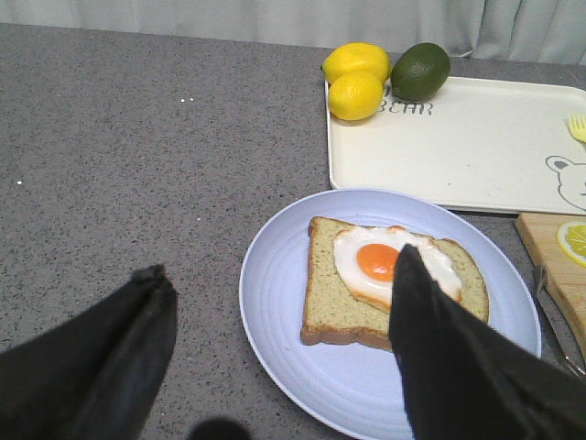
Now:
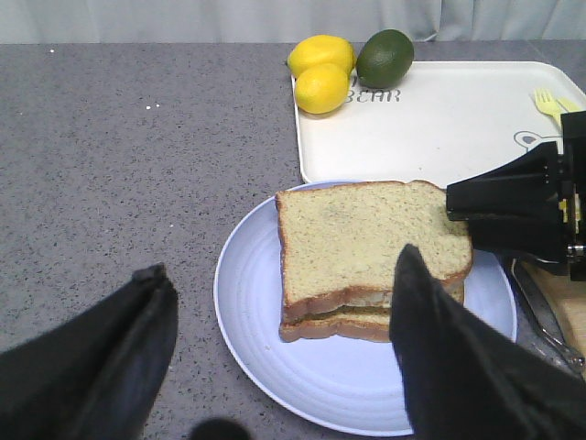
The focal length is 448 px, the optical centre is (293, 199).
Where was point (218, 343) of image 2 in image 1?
[238, 339]
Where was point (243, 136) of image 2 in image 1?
[273, 136]
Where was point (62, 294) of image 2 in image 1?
[89, 277]
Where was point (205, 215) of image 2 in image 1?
[232, 212]
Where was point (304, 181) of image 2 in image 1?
[332, 187]
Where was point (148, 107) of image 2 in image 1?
[183, 100]
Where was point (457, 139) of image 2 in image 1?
[488, 158]
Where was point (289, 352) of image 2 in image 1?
[309, 355]
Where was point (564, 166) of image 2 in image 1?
moved
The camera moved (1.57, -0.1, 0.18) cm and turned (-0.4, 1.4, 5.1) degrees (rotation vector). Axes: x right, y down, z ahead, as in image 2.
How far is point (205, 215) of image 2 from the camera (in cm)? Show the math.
Match in image 1: (232, 212)
Lens distortion: small
With the camera's turn undone = (232, 212) rotated by (0.4, -1.4, -5.1) degrees = (222, 215)
Shift in x = 222 - 205 = 17 px
Pixels from centre = 222 - 293 = -71 px
Depth = (focal length * move right - pixels from centre * move ahead) / shift = (448 * 1.57 - (-71) * 0.18) / 17 = (703.36 - (-12.78)) / 17 = 716.14 / 17 = 42.1 cm
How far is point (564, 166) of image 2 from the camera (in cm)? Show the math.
Match in image 1: it moved, so can't triangulate
Depth ≈ 26.9 cm
